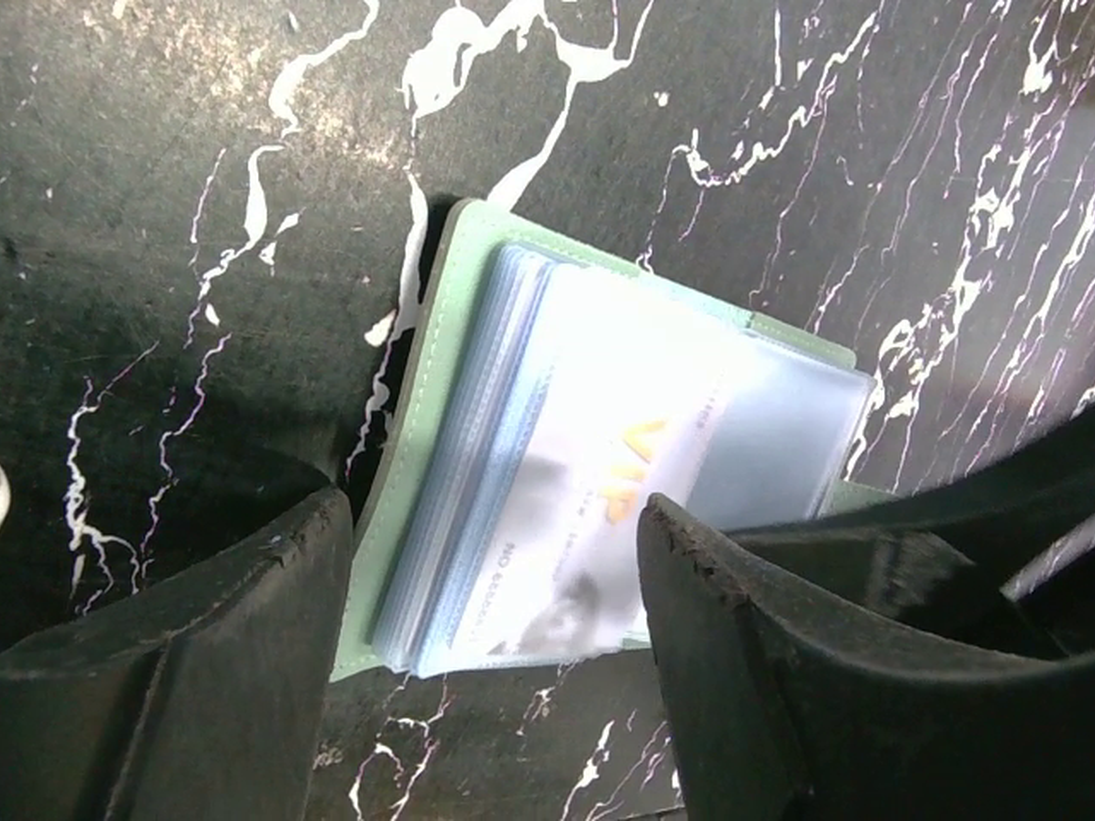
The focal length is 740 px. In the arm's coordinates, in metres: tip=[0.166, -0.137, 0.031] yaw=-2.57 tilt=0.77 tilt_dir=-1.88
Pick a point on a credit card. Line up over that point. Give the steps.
Credit card: at (594, 496)
Going straight down, the gripper lands at: (482, 500)
Error right in the picture ~ 0.029 m
Error up in the picture ~ -0.008 m
Picture right, in the arm's axes = (cos(yaw), sin(yaw)) = (cos(-2.57), sin(-2.57)) = (-0.841, -0.541)
Picture up, in the arm's axes = (-sin(yaw), cos(yaw)) = (0.541, -0.841)
Move = error right * picture right + error up * picture up = 0.029 * (-0.841, -0.541) + (-0.008) * (0.541, -0.841) = (-0.029, -0.009) m
Goal = tip + move = (0.166, -0.137) + (-0.029, -0.009) = (0.137, -0.146) m
Length of the move = sqrt((-0.029)**2 + (-0.009)**2) = 0.030 m
Lined up already (within 0.02 m)? 0.030 >= 0.02, so no
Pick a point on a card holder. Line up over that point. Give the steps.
Card holder: at (445, 342)
Going straight down, the gripper lands at: (482, 500)
Error right in the picture ~ -0.002 m
Error up in the picture ~ 0.031 m
Picture right, in the arm's axes = (cos(yaw), sin(yaw)) = (cos(-2.57), sin(-2.57)) = (-0.841, -0.541)
Picture up, in the arm's axes = (-sin(yaw), cos(yaw)) = (0.541, -0.841)
Move = error right * picture right + error up * picture up = -0.002 * (-0.841, -0.541) + 0.031 * (0.541, -0.841) = (0.018, -0.025) m
Goal = tip + move = (0.166, -0.137) + (0.018, -0.025) = (0.184, -0.162) m
Length of the move = sqrt(0.018**2 + (-0.025)**2) = 0.031 m
Lined up already (within 0.02 m)? 0.031 >= 0.02, so no
